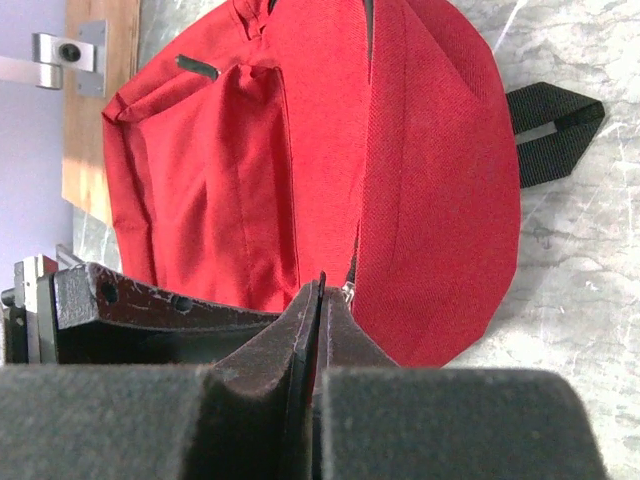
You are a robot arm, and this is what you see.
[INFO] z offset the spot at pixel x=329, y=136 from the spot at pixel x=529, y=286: 5.0cm
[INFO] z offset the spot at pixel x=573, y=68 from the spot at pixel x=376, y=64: 6.2cm
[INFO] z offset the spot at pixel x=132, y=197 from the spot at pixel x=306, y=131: 13.7cm
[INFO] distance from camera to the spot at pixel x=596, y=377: 23.3cm
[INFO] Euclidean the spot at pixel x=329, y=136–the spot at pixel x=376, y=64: 13.9cm
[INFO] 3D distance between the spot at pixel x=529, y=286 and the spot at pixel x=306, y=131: 18.5cm
